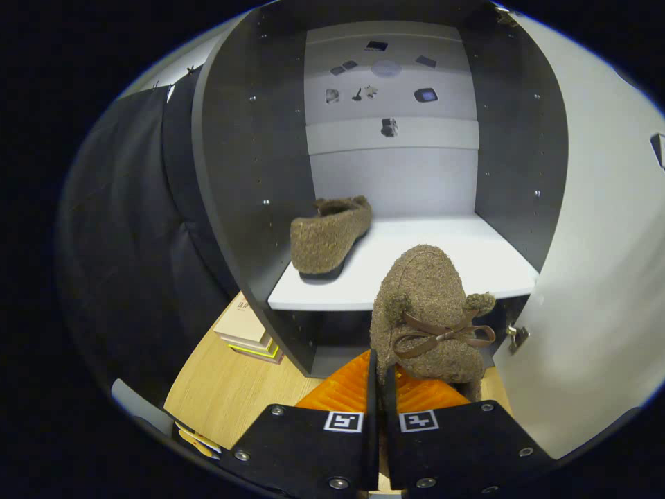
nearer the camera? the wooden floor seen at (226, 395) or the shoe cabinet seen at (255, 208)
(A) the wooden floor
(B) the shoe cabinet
(B) the shoe cabinet
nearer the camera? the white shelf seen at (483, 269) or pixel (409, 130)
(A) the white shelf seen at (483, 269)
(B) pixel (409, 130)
(A) the white shelf seen at (483, 269)
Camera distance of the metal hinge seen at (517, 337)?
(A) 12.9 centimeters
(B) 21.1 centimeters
(B) 21.1 centimeters
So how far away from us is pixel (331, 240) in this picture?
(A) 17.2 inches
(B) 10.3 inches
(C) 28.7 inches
(B) 10.3 inches
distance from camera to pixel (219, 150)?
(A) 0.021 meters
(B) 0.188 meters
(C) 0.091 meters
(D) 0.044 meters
(B) 0.188 meters
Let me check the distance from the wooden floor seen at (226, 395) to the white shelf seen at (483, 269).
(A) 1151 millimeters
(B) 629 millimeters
(B) 629 millimeters
